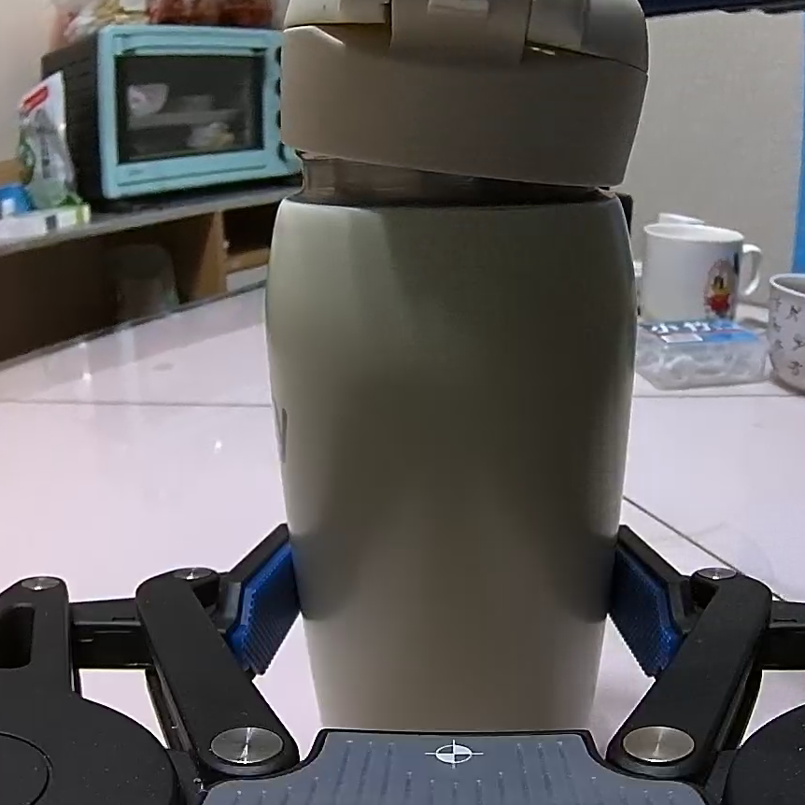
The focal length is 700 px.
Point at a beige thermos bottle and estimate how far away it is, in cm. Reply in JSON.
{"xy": [452, 319], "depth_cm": 9.2}
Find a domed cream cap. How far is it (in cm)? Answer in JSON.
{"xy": [509, 75], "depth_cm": 8.5}
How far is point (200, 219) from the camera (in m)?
1.120
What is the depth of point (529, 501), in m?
0.102
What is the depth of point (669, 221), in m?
0.584
